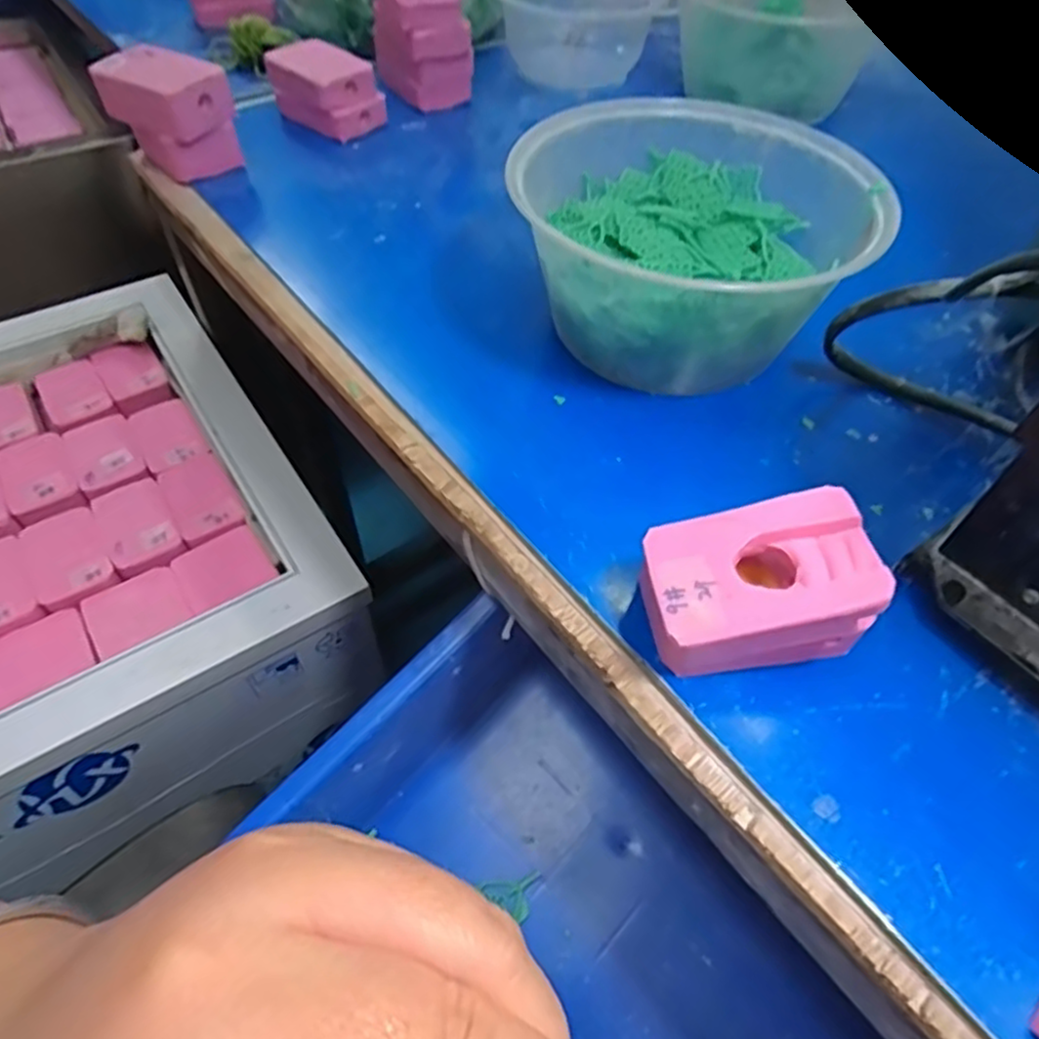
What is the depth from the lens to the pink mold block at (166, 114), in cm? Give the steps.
Opposite edges: (142, 44), (189, 183)
True size across the view ≈ 9.2 cm
Size in the image = √((189 − 142)² + (183 − 44)²) = 147 px
Focal length ≈ 700 px
Depth = focal length × true size ÷ size in the image = 700 × 9.2 ÷ 147 = 43.8 cm
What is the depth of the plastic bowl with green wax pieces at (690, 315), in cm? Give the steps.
Opposite edges: (510, 199), (898, 199)
True size across the view ≈ 19.1 cm
Size in the image = 898 − 510 = 388 px
Depth = focal length × true size ÷ size in the image = 700 × 19.1 ÷ 388 = 34.5 cm
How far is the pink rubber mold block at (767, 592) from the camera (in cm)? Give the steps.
Opposite edges: (649, 626), (889, 568)
True size across the view ≈ 8.4 cm
Size in the image = √((889 − 649)² + (626 − 568)²) = 247 px
Depth = focal length × true size ÷ size in the image = 700 × 8.4 ÷ 247 = 23.8 cm
